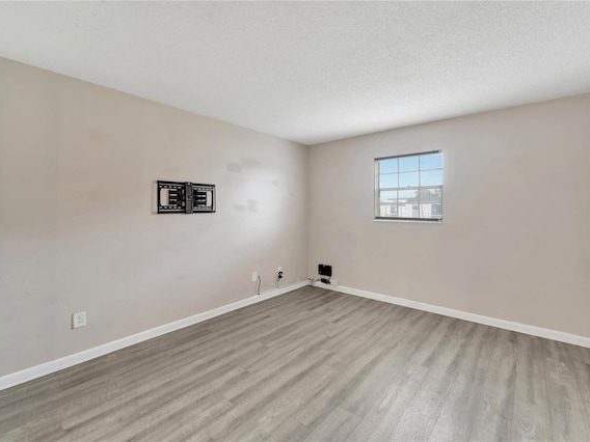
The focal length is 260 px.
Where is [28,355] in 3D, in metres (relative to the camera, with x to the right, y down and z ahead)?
(-2.14, 1.09, 2.23)

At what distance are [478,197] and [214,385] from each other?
3389 millimetres

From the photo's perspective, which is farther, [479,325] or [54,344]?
[479,325]

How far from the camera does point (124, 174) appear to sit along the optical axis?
272 centimetres

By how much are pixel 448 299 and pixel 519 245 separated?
1.03 meters

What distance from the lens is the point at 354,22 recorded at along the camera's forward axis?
5.37 feet

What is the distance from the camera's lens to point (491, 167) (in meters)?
3.00

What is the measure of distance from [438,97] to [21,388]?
442 centimetres

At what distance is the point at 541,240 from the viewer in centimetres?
272

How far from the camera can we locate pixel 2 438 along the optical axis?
1628 millimetres

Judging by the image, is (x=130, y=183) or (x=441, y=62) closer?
(x=441, y=62)

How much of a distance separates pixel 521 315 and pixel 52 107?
5031 mm

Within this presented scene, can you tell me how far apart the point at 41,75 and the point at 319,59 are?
2316mm

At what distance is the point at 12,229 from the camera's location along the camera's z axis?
7.13 ft

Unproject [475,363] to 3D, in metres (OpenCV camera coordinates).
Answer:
(1.60, 1.26, 2.27)

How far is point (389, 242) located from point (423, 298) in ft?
2.91

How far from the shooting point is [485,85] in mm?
2390

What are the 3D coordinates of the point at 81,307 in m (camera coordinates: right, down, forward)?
(-1.92, 0.78, 2.47)

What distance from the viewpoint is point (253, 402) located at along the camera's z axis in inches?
73.8

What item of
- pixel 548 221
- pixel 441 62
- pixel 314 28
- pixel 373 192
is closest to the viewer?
pixel 314 28

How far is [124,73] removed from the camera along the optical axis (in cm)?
234

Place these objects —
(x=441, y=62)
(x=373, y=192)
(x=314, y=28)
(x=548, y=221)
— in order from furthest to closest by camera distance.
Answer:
(x=373, y=192) > (x=548, y=221) > (x=441, y=62) > (x=314, y=28)

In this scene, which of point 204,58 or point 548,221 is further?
point 548,221
